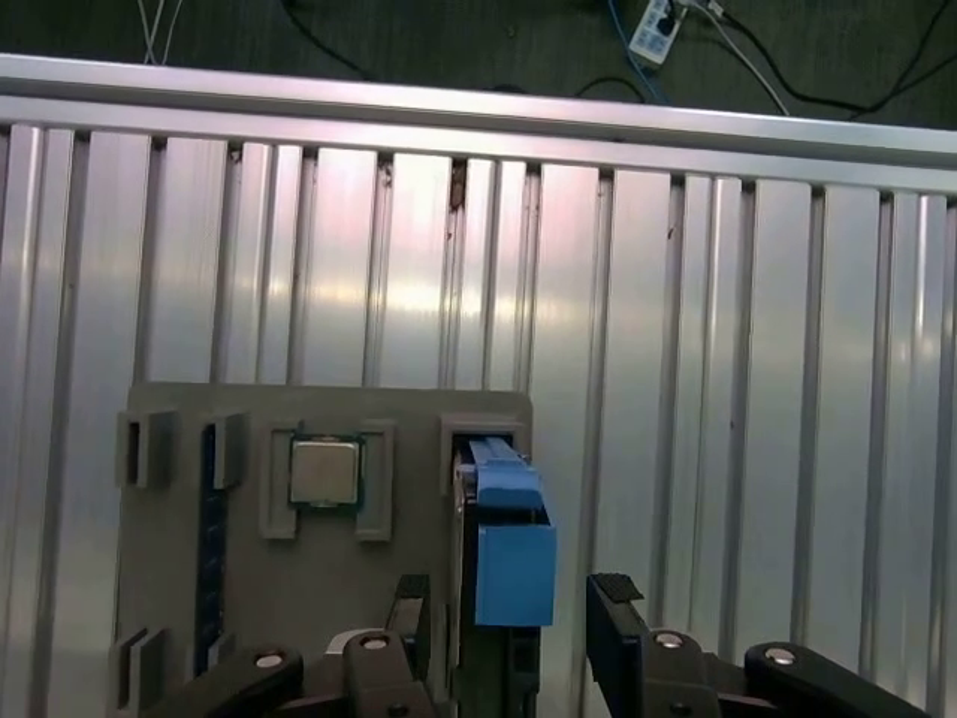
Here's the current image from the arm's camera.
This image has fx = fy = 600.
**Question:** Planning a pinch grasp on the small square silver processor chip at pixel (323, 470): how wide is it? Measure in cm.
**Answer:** 3.3 cm

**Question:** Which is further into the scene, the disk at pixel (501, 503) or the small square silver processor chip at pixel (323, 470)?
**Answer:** the small square silver processor chip

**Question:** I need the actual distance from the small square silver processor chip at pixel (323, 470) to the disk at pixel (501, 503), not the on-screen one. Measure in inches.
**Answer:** 6.3 in

